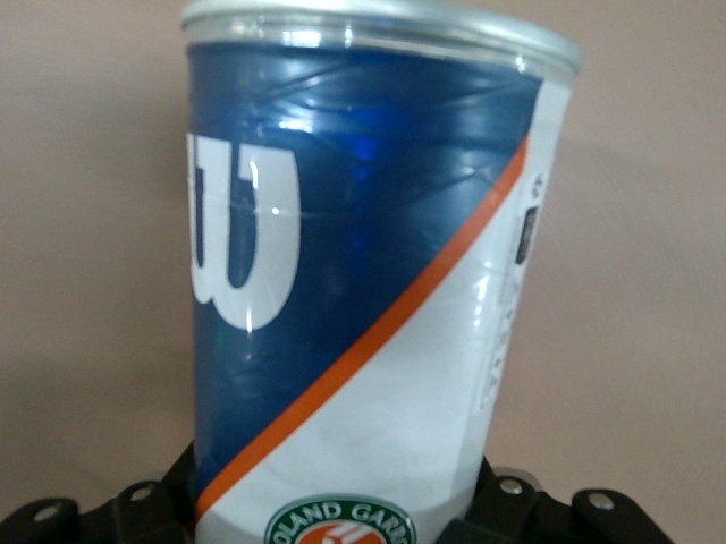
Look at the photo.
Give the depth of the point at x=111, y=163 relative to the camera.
Roughly 16.4 centimetres
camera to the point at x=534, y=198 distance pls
Roughly 9.3 centimetres
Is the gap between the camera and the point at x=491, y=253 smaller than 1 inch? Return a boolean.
False
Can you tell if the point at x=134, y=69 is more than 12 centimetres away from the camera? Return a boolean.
True
